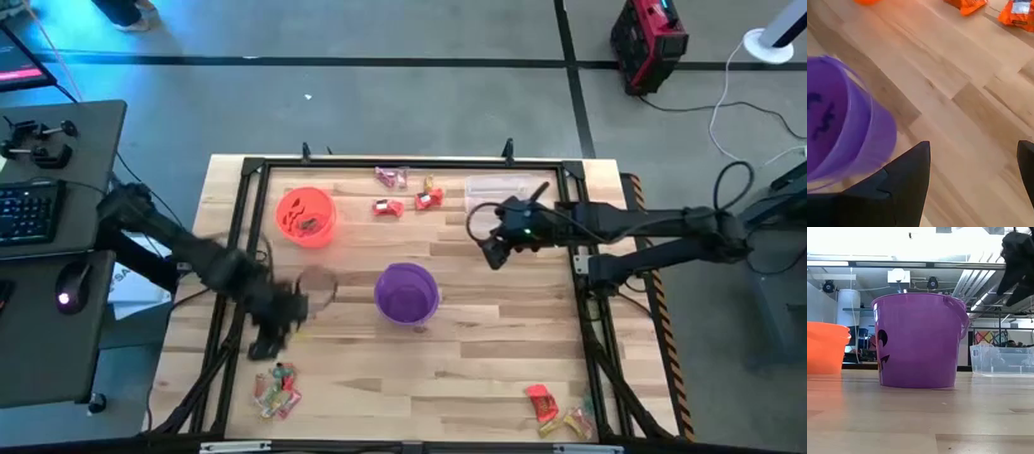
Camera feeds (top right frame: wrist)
Check which of the surface at (1010,149) and the purple bucket at (810,132) is farther from the camera.
Answer:
the purple bucket at (810,132)
farther from camera: the surface at (909,114) or the surface at (963,161)?
Answer:
the surface at (909,114)
I wonder if the surface at (831,34) is further away from the camera than the surface at (1016,66). Yes or no?
Answer:
yes
Find the distance between the surface at (1024,88) and the camera.
Answer:
about 0.265 m
What's the camera depth reading for the surface at (1016,128)?
Answer:
about 0.255 m
Give an estimate of the distance between the surface at (963,161) and the purple bucket at (810,132).
Answer:
about 0.226 m
